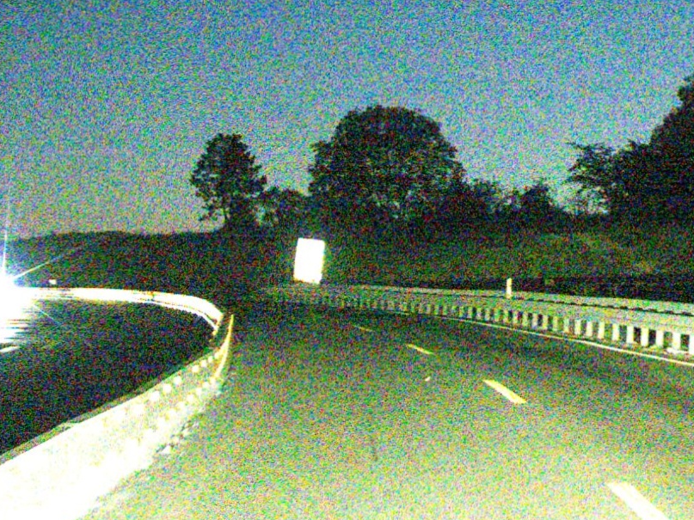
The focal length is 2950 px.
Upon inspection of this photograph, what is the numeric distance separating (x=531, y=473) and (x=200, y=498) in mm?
3370

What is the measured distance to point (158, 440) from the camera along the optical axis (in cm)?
2067

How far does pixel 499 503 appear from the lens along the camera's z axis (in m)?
18.1

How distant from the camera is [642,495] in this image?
61.6 feet

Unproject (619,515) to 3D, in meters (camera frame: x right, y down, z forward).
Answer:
(1.62, 1.50, 17.40)

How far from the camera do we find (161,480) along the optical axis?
64.8 feet

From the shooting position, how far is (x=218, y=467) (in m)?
20.7

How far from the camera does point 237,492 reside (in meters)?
18.8

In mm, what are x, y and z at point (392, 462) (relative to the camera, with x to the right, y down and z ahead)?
(333, 1468, 21494)

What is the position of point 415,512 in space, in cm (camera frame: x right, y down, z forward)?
(40, 148, 1732)

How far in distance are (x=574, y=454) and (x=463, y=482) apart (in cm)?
315

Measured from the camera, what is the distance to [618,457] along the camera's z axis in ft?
72.8

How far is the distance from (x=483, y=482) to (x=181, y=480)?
6.62 feet

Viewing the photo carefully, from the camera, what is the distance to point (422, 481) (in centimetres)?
1967

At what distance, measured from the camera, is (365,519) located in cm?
1681
